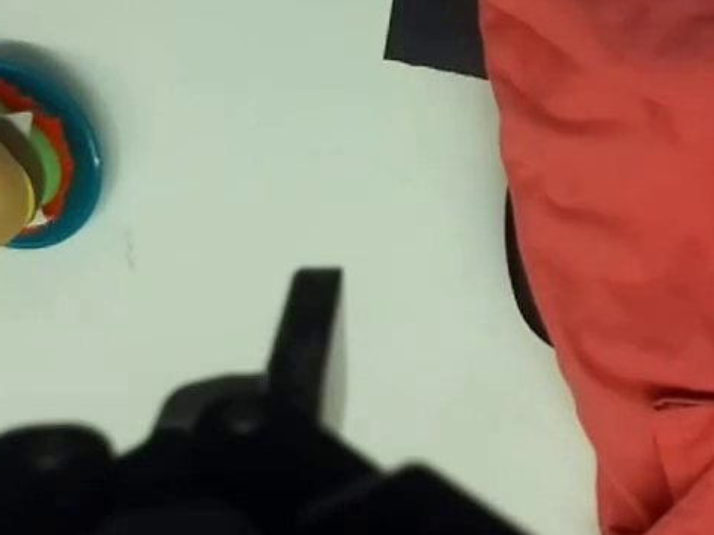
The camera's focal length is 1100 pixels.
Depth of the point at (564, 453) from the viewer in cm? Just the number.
55.8
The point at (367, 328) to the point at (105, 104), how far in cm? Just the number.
16.9
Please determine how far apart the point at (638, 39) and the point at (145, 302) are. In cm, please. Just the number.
28.5
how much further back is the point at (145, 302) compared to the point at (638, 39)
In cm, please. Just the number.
14.2
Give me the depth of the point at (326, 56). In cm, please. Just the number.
51.0
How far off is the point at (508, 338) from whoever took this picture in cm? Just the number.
54.1
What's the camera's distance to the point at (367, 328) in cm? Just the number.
55.4
